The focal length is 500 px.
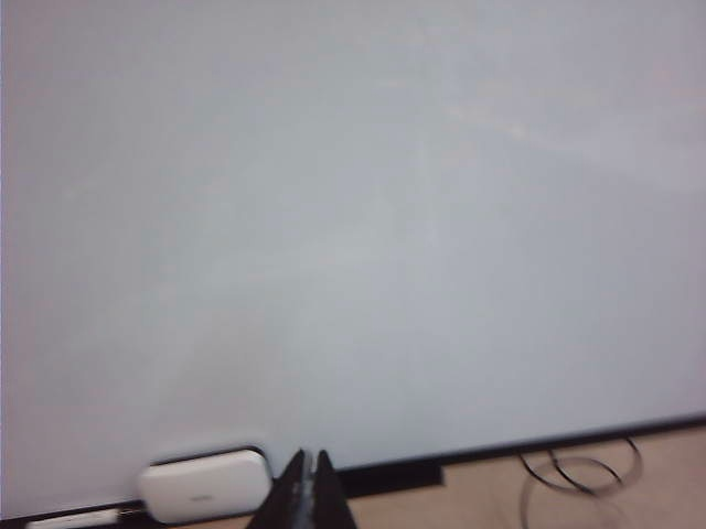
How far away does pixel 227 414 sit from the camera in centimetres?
49.8

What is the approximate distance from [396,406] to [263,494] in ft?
0.52

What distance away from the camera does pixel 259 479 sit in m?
0.49

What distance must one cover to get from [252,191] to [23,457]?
1.291 ft

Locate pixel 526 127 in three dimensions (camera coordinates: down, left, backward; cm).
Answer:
(-10.6, -13.1, -39.3)

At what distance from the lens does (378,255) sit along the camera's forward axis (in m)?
0.43

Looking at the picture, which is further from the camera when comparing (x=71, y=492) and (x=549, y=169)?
(x=71, y=492)

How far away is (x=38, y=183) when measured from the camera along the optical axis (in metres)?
0.43

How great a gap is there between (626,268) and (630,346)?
0.07 metres

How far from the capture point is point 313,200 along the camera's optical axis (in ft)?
1.39

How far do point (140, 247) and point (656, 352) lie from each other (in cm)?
46.8

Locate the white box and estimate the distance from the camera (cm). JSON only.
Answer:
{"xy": [204, 485], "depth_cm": 49.2}

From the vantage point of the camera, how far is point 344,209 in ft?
1.39

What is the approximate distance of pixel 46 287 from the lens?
465 millimetres

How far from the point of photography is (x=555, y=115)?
388 mm

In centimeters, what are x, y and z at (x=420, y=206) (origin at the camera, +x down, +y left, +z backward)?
(-4.7, -5.1, -41.8)

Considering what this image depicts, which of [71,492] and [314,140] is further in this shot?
[71,492]
